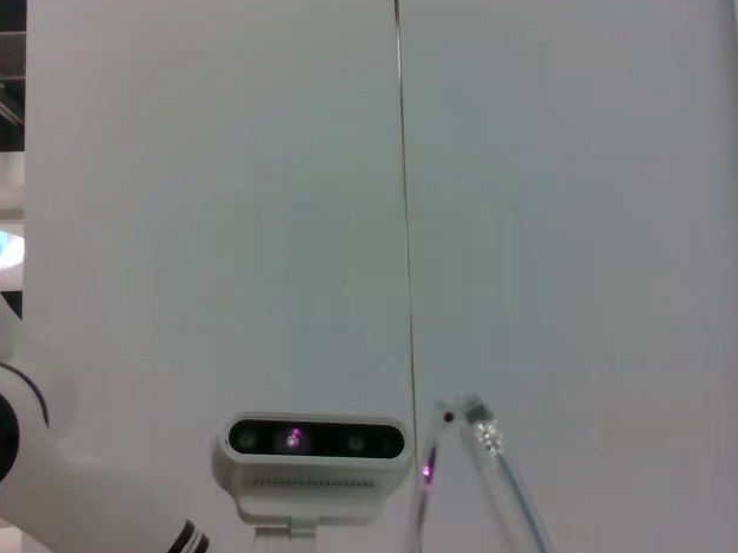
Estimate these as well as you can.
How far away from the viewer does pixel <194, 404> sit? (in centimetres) 67.6 cm
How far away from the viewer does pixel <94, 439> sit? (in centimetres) 66.7 cm
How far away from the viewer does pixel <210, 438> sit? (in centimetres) 67.3 cm
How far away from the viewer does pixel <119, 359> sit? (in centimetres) 67.7 cm
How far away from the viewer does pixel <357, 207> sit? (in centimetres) 69.5 cm
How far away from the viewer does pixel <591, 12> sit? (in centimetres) 71.4 cm
